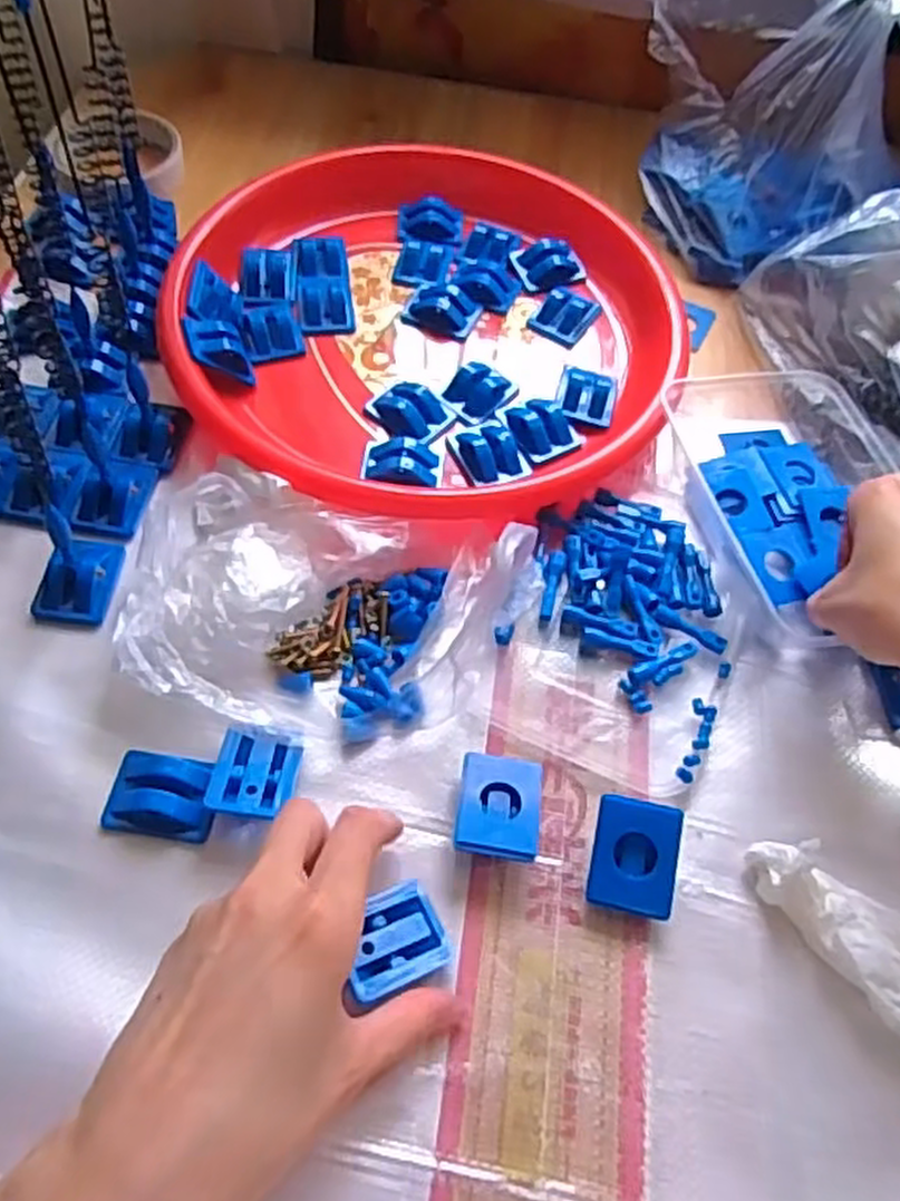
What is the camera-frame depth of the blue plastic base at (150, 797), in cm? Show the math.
Opposite edges: (105, 803), (213, 818)
True span across the view ≈ 4.5 cm
Span in pixels = sqrt((213 - 105)^2 + (818 - 803)^2) = 109 px
Focal length ≈ 880 px
Distance = focal length * true span / span in pixels = 880 * 4.5 / 109 = 36.3 cm
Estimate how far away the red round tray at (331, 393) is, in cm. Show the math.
Opposite edges: (157, 337), (688, 337)
True span across the view ≈ 31.8 cm
Span in pixels = 688 - 157 = 531 px
Distance = focal length * true span / span in pixels = 880 * 31.8 / 531 = 52.7 cm
